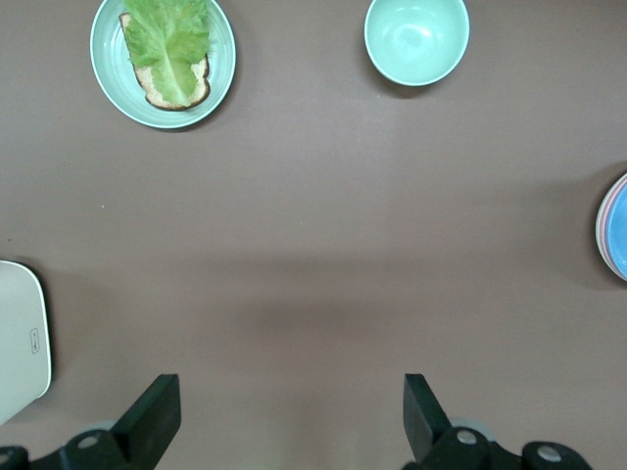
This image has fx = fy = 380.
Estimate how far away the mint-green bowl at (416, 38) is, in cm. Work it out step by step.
Actual span ≈ 13.2 cm
Edge pixels: (365, 43), (466, 43)
Apparent span = 466 - 365 = 101 px
Depth = focal length × actual span / apparent span = 380 × 13.2 / 101 = 49.7 cm
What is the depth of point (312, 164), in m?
0.563
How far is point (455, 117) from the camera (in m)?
0.553
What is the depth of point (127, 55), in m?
0.533
